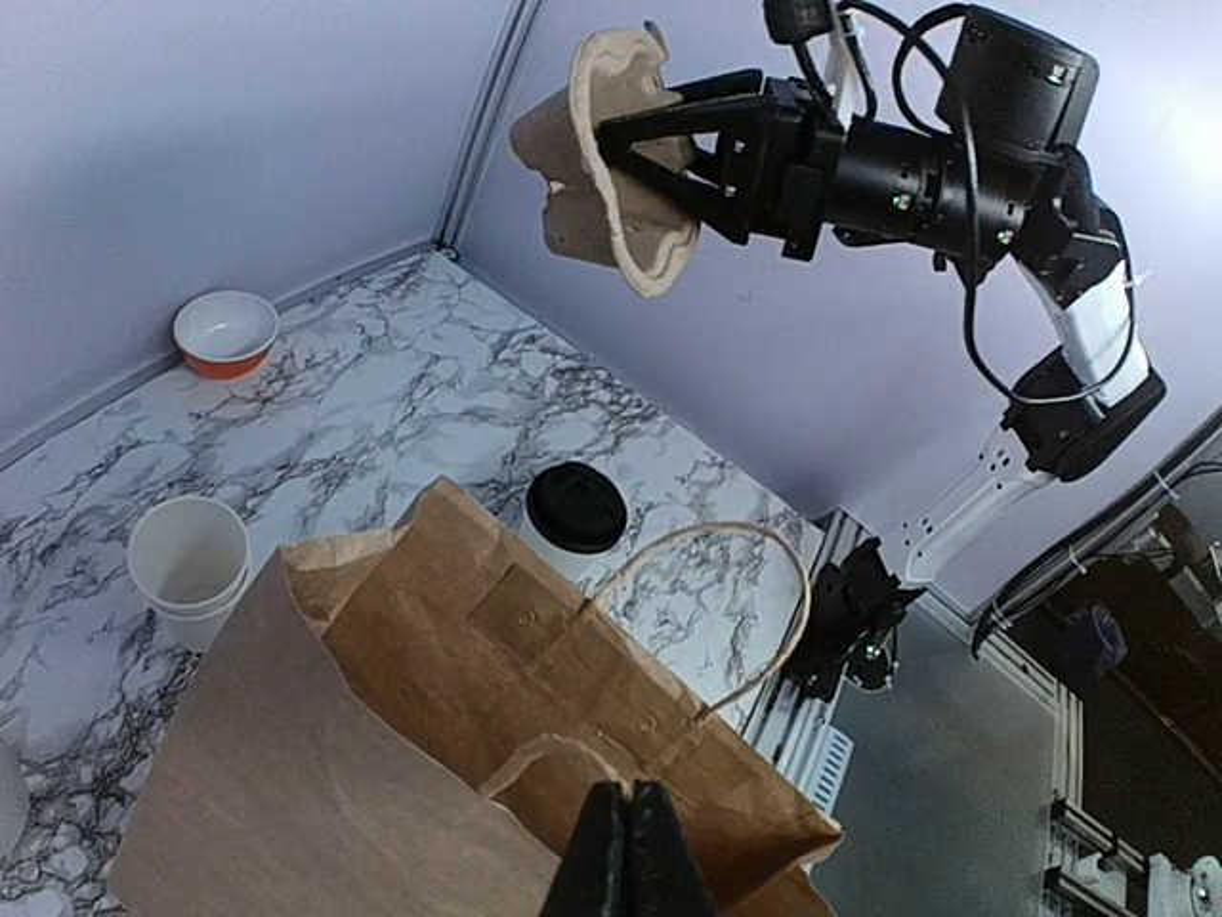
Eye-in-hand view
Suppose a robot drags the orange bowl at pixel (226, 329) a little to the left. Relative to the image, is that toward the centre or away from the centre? away from the centre
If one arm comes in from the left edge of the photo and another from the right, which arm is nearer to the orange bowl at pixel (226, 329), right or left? left
